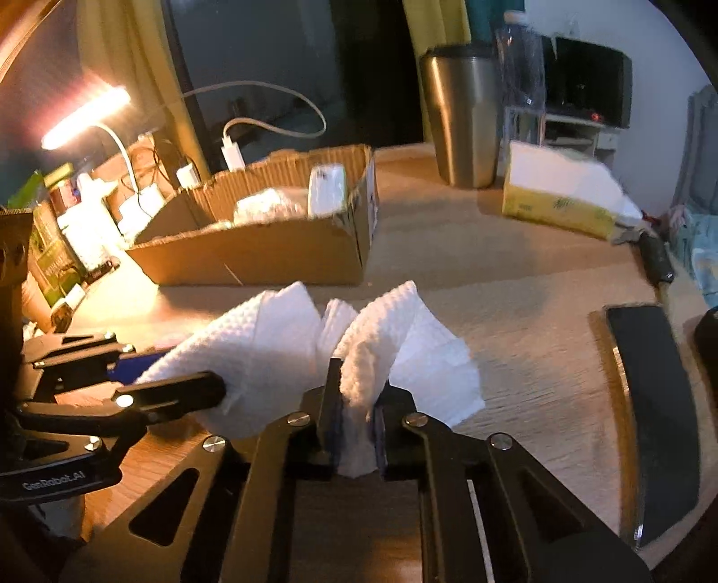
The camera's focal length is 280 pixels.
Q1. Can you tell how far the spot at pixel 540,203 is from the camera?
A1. 0.197 m

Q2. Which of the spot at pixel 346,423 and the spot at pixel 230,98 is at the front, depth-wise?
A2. the spot at pixel 346,423

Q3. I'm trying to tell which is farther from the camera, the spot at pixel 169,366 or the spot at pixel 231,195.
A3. the spot at pixel 231,195

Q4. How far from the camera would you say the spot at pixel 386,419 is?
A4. 0.080 m

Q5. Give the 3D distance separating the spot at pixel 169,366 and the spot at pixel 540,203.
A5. 0.292 m

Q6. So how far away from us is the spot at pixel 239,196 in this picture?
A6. 0.296 m

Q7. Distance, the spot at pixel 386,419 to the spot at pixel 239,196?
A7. 0.304 m

